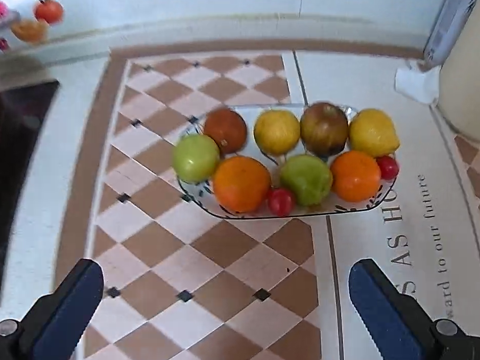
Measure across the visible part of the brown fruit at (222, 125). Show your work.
Physical size ≈ 5.8 cm
Opposite edges: (210, 111), (242, 148)
Size in pixels = sqrt((242 - 210)^2 + (148 - 111)^2) = 49 px
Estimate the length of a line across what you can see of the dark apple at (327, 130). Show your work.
Physical size ≈ 6.1 cm
Opposite edges: (299, 121), (347, 137)
Size in pixels = sqrt((347 - 299)^2 + (137 - 121)^2) = 51 px
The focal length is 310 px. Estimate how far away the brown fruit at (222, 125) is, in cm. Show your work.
Depth = focal length * physical size / size in pixels = 310 * 5.8 / 49 = 36.7 cm
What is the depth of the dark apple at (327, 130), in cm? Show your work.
Depth = focal length * physical size / size in pixels = 310 * 6.1 / 51 = 37.1 cm
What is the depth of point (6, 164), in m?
0.415
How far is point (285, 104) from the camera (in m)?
0.441
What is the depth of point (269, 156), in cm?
39.5
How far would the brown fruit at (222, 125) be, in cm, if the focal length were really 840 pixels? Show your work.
Depth = focal length * physical size / size in pixels = 840 * 5.8 / 49 = 99.4 cm
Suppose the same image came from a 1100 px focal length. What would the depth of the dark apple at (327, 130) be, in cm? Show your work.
Depth = focal length * physical size / size in pixels = 1100 * 6.1 / 51 = 131.6 cm
